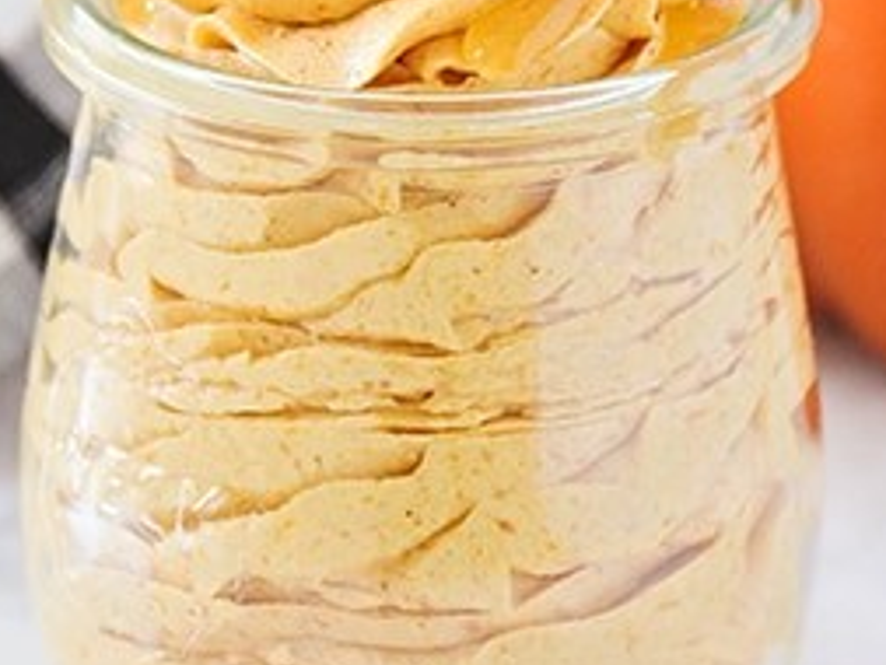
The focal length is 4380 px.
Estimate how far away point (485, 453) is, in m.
0.387
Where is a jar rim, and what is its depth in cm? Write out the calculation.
Position in the image: (428, 106)
Endpoints: (50, 57), (807, 57)
Span in the image = 807 - 50 = 757 px
Real span ≈ 6.8 cm
Depth = focal length * real span / span in the image = 4380 * 6.8 / 757 = 39.3 cm
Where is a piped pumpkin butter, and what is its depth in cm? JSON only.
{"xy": [418, 316], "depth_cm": 38.4}
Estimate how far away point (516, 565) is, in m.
0.388
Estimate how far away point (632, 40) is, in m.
0.397
